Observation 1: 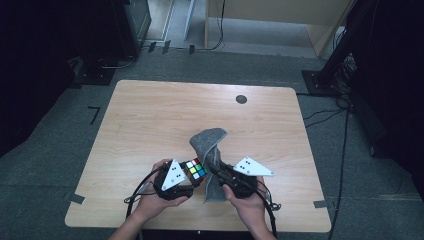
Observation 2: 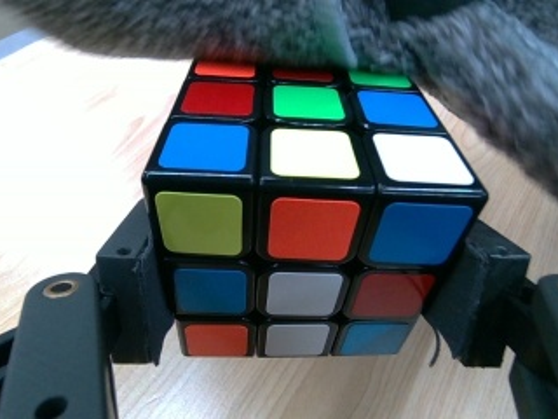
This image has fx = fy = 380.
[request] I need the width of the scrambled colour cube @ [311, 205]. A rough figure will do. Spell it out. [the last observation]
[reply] Sixty-two millimetres.
